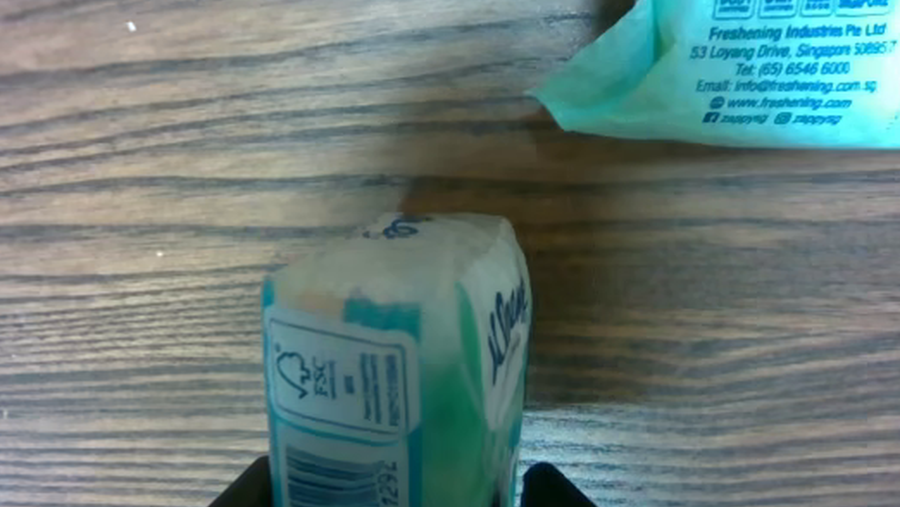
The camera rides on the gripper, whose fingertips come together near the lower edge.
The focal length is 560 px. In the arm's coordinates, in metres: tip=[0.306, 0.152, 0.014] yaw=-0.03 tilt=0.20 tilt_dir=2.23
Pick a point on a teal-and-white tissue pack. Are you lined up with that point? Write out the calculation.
Teal-and-white tissue pack: pixel (397, 314)
Spot straight below the gripper: (435, 422)
Error right in the image ≈ 0.001 m
Error up in the image ≈ 0.039 m
Image right, in the arm's axes = (cos(yaw), sin(yaw)) = (cos(-0.03), sin(-0.03)) = (1.000, -0.030)
Image up, in the arm's axes = (-sin(yaw), cos(yaw)) = (0.030, 1.000)
Move = error right · image right + error up · image up = 0.001 · (1.000, -0.030) + 0.039 · (0.030, 1.000) = (0.002, 0.039) m
New position = tip + move = (0.306, 0.152) + (0.002, 0.039) = (0.308, 0.191) m
Length of the move = √(0.002² + 0.039²) = 0.039 m
Lined up (within 0.02 m)? 0.039 ≥ 0.02, so no
